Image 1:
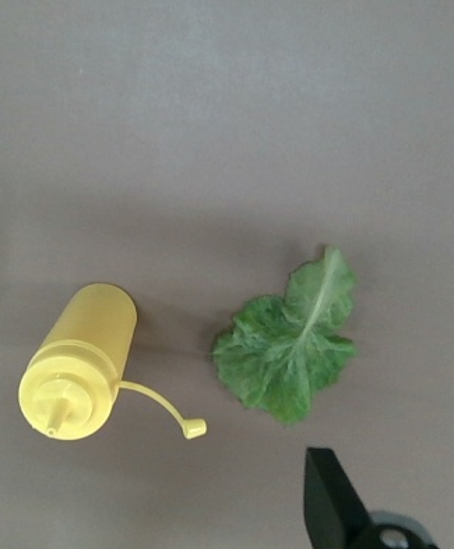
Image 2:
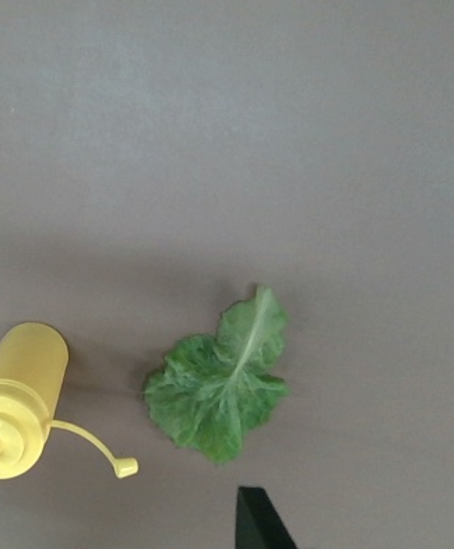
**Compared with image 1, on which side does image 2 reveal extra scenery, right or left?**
right

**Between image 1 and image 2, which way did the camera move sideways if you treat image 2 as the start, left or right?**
left

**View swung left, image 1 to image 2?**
no

